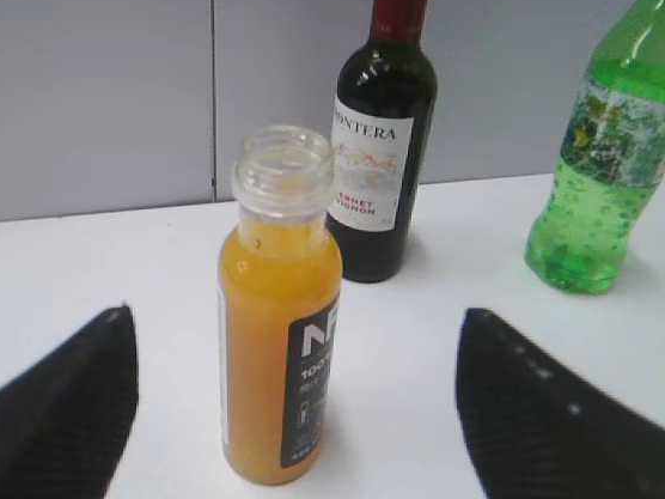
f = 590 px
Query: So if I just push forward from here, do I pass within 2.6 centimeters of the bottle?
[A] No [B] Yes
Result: [A] No
